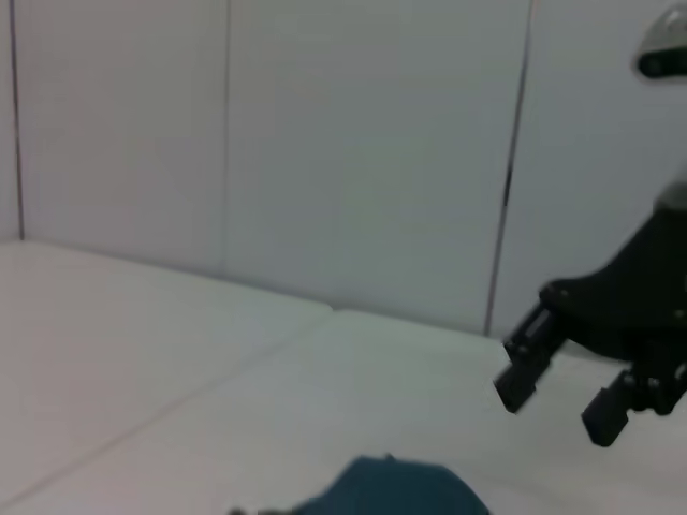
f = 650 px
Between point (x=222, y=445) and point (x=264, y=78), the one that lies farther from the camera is point (x=264, y=78).
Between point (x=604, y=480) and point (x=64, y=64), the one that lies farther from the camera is point (x=64, y=64).
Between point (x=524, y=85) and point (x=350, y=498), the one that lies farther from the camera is point (x=524, y=85).
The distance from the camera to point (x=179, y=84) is 90.9 cm.
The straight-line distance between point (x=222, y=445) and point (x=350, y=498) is 12.7 cm.
